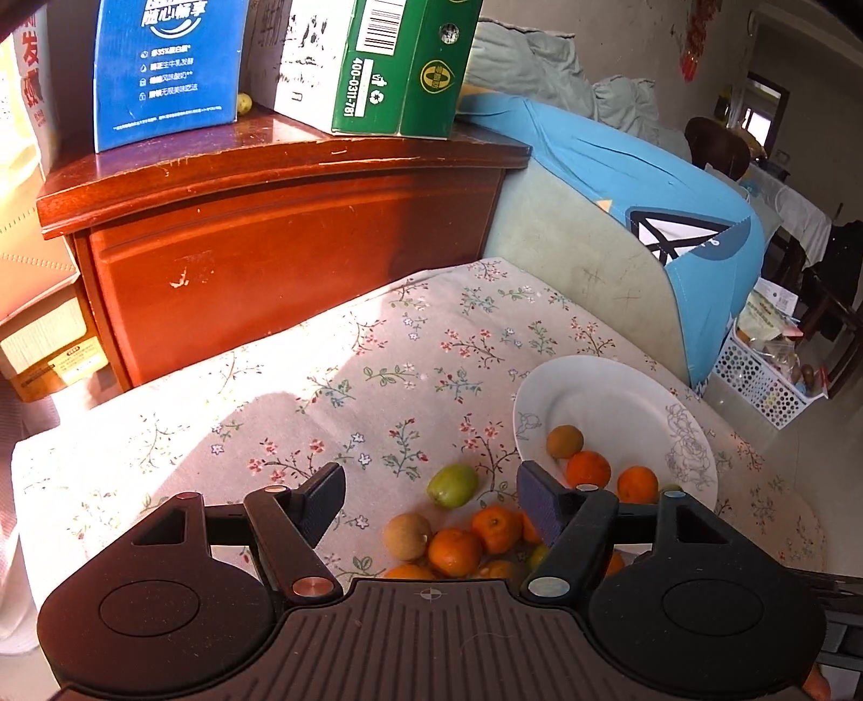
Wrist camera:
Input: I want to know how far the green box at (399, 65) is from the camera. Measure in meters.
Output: 0.239 m from the camera.
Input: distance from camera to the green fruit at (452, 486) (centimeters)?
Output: Somewhere near 24.4 cm.
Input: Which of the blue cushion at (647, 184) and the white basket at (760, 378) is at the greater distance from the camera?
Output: Farther: the white basket
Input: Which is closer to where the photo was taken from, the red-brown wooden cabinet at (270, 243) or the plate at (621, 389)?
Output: It looks like the red-brown wooden cabinet is nearer.
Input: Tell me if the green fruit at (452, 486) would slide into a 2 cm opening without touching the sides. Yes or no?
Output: no
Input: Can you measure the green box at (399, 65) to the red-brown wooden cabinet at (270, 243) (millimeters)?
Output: About 175 mm.
